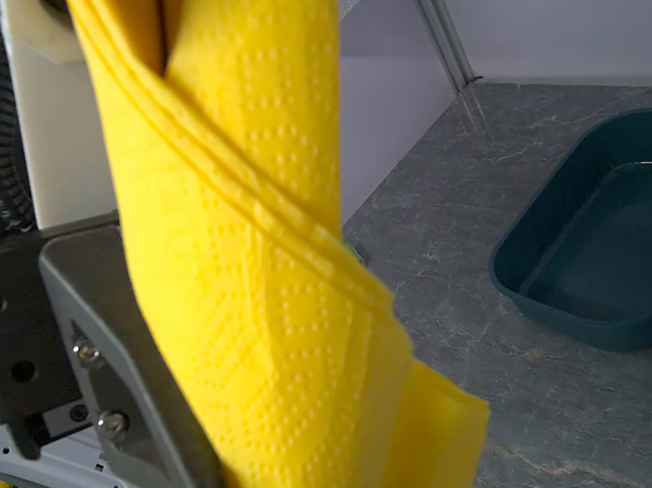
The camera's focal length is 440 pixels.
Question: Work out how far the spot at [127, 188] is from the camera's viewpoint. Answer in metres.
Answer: That's 0.068 metres.

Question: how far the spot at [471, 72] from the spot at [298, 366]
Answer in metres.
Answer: About 0.932 metres apart.

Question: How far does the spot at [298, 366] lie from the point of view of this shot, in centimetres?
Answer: About 6.2 centimetres.

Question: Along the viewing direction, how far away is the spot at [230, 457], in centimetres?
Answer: 6.7 centimetres, roughly.

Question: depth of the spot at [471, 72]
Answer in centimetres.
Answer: Looks like 89.7 centimetres.

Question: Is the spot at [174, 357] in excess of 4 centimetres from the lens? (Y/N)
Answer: Y

